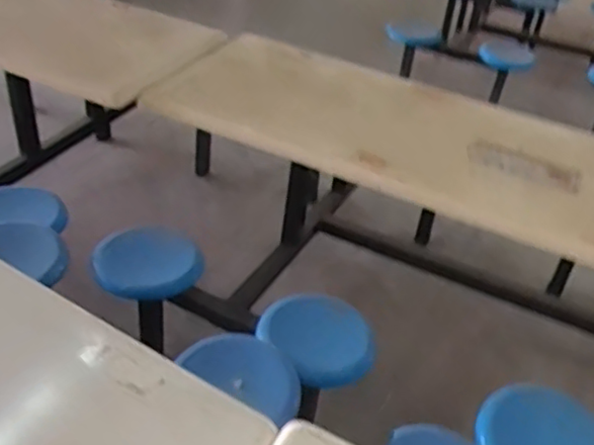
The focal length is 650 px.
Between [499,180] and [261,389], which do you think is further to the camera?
[499,180]

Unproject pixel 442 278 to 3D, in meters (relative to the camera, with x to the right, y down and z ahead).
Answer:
(0.496, 0.191, 2.204)

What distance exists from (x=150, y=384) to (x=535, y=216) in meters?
1.086

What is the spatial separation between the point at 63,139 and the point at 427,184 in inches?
56.24

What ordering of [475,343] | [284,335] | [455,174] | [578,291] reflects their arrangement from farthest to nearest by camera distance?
[578,291], [475,343], [455,174], [284,335]

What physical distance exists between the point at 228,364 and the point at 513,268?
4.796ft

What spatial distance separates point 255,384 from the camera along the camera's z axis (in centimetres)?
139.7

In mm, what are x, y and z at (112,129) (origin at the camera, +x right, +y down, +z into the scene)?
(-782, -393, 2751)

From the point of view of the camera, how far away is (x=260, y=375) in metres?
1.410

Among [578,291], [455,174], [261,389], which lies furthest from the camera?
[578,291]

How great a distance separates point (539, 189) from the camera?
1601 mm

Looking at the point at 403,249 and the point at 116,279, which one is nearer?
the point at 116,279

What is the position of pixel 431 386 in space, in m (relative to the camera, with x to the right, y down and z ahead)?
(0.409, 0.500, 1.968)

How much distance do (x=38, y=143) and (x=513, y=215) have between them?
5.301 feet

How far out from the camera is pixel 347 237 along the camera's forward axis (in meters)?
2.306

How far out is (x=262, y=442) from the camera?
89.5 centimetres

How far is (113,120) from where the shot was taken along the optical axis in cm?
264.8

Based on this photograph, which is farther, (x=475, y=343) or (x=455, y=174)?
(x=475, y=343)

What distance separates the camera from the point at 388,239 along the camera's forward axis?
7.705ft

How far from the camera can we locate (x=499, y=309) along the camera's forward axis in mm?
2033

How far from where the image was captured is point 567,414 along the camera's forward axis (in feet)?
4.615

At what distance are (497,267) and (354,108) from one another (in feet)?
3.627

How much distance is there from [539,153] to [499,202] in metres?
0.189
